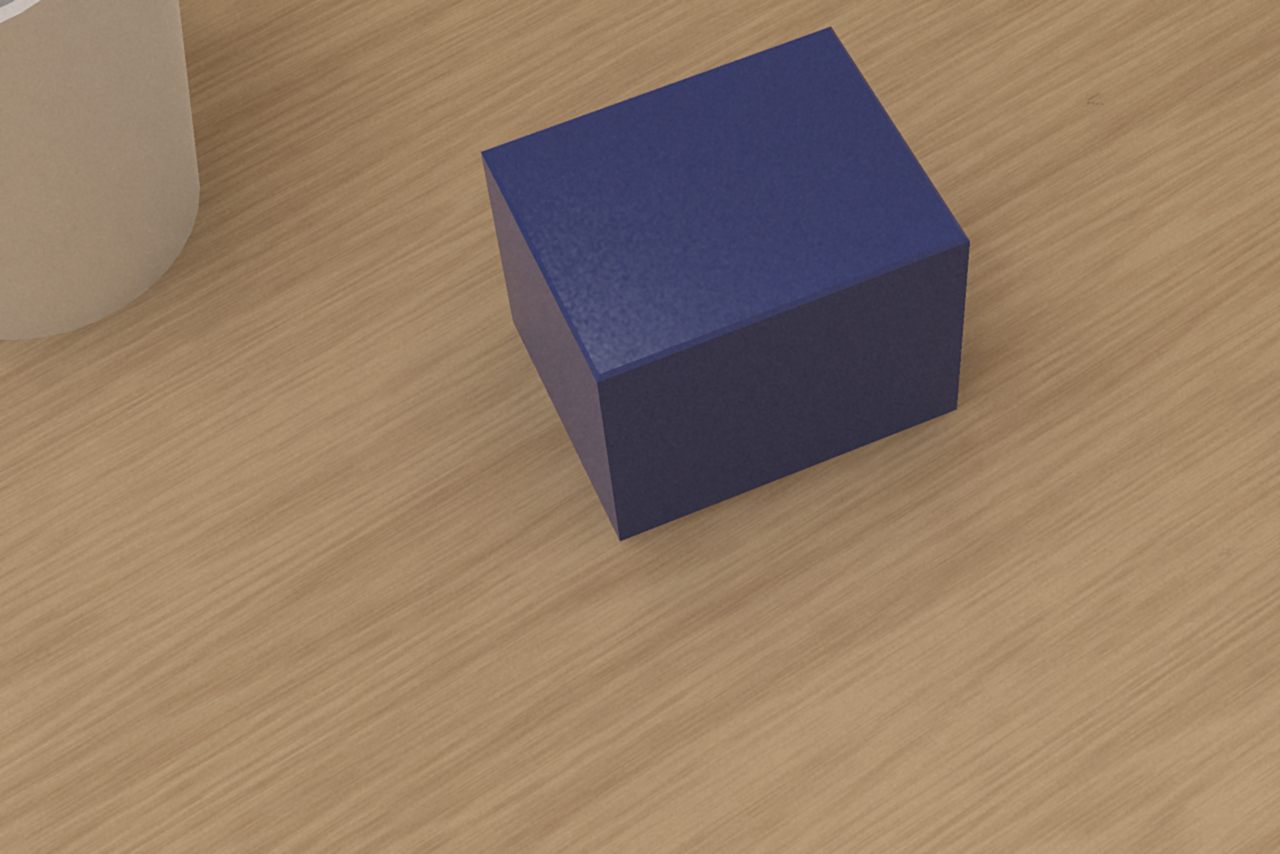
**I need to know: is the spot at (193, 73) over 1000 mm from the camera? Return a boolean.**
false

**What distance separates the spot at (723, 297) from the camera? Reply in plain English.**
About 379 mm from the camera.

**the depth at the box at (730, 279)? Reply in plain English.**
Estimated at 381 mm.

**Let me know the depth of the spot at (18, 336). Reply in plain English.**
It's roughly 447 mm from the lens.

